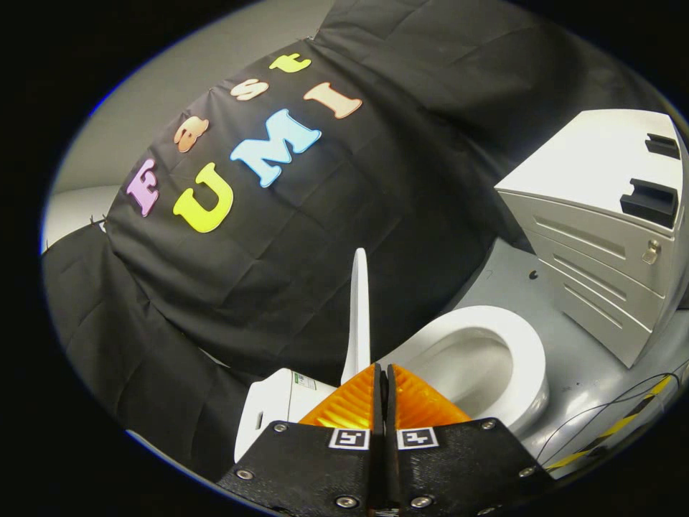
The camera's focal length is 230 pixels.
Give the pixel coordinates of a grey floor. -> (x=568, y=358)
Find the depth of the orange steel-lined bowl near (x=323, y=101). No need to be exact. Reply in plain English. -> I can't find the orange steel-lined bowl in this picture.
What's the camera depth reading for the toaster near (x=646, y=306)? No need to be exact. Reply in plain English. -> I don't see any toaster in this image.
